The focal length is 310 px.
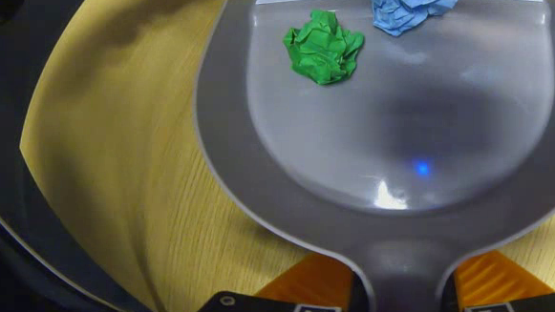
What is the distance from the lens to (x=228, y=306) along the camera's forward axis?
84mm

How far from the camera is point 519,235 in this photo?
86 millimetres

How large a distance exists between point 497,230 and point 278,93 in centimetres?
13.0

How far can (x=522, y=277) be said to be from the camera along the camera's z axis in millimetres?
75

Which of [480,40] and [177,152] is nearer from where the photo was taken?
[480,40]

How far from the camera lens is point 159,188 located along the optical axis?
19.5 centimetres

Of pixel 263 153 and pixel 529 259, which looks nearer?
pixel 529 259

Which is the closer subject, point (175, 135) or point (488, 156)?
point (488, 156)

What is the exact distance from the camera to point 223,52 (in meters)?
0.16

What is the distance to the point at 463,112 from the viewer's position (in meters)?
0.13

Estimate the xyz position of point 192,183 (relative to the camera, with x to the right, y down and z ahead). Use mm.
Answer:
(-52, 19, 184)

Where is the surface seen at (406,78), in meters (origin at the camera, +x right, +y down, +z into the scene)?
(0.063, -0.044, 0.142)

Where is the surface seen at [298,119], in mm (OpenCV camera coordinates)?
(11, -21, 162)

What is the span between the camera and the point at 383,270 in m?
0.10

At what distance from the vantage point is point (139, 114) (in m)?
0.22

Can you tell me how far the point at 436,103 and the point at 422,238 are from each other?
7.4 cm

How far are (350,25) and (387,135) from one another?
73 mm

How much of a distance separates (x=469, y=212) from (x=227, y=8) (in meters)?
0.17

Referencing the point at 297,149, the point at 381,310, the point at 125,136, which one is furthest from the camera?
the point at 125,136

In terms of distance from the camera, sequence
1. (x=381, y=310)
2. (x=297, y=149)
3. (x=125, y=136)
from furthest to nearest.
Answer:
(x=125, y=136)
(x=297, y=149)
(x=381, y=310)

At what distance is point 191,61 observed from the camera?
8.29 inches

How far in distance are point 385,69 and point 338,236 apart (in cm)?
9.6
